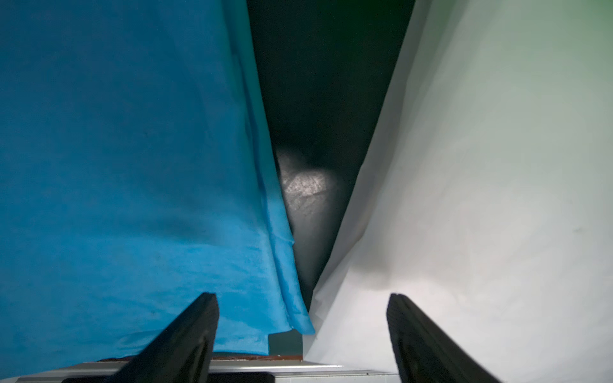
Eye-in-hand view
Say which is nearer to the lens: the spot at (312,266) or the spot at (328,118). Format: JSON
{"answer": "spot at (328,118)"}

At what distance from the camera does the spot at (164,169) appear (m)? Format: JSON
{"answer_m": 0.094}

Is the spot at (427,348) at less than 0.1 m from the camera? Format: JSON
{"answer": true}

What is the distance between the spot at (76,257) and the spot at (328,118), measured point to point (m)? Format: JSON
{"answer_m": 0.145}

